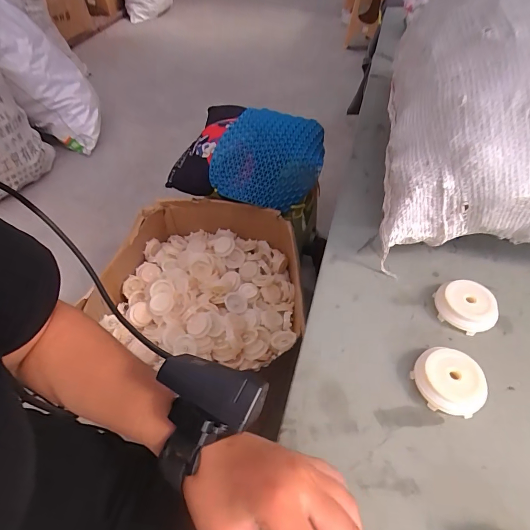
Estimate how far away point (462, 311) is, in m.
0.344
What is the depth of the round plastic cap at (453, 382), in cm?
30.8
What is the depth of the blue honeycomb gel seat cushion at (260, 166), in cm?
99.3
